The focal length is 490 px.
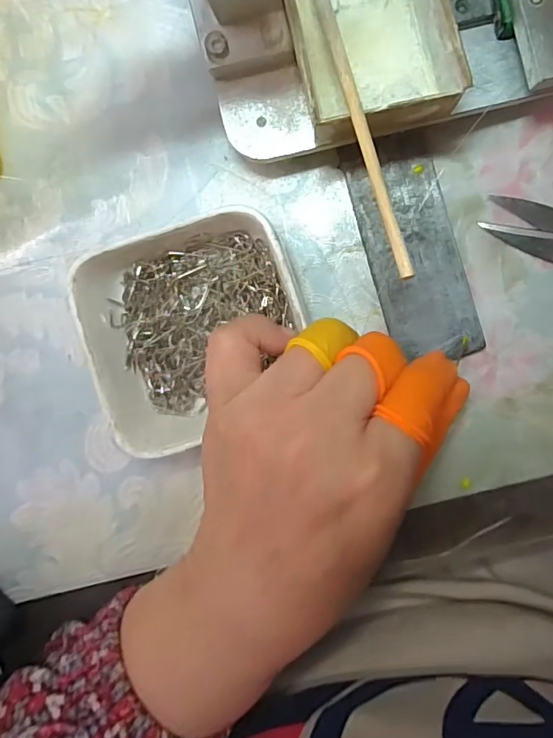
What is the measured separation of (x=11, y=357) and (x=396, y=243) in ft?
0.581

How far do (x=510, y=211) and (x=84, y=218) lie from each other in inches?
7.20

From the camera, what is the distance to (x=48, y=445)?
0.242m

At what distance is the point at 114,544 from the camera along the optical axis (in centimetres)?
24.3

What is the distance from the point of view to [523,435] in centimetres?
20.9

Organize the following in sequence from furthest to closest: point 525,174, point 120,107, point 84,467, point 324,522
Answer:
point 84,467, point 120,107, point 525,174, point 324,522

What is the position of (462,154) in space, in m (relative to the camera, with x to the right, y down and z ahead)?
(0.079, -0.091, 0.187)

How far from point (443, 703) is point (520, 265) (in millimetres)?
166

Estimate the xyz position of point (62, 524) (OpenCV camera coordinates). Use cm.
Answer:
(-8.8, 6.1, 24.7)

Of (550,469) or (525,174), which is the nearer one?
(525,174)

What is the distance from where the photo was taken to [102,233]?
218 millimetres

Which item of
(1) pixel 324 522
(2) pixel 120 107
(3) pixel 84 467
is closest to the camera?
(1) pixel 324 522

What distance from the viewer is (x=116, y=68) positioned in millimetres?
204

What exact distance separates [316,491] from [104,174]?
0.159m

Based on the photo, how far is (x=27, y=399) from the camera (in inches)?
9.36

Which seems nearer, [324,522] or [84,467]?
[324,522]

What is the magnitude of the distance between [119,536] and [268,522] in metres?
0.101

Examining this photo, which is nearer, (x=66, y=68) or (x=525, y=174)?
(x=525, y=174)

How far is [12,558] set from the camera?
25.3 centimetres

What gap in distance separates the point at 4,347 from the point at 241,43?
6.33 inches

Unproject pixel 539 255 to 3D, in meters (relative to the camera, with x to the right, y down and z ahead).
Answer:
(0.111, -0.047, 0.189)

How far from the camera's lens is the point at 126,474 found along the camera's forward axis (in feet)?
0.779

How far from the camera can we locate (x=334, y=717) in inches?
7.87
